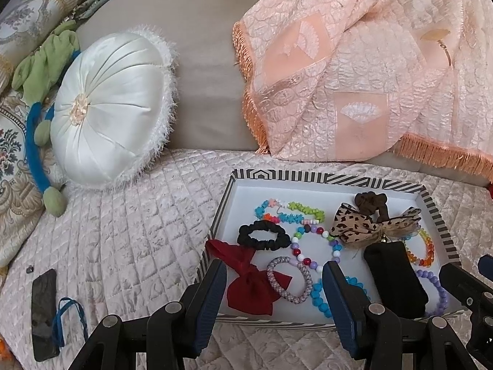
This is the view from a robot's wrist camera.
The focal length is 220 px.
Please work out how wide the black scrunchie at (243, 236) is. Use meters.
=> 0.066 meters
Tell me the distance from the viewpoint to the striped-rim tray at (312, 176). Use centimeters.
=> 34.5 centimeters
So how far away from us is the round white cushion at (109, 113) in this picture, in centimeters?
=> 30.8 centimeters
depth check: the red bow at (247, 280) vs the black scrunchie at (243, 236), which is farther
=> the black scrunchie
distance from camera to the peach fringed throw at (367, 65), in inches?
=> 12.5 inches
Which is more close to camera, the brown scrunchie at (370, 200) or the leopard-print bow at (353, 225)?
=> the leopard-print bow
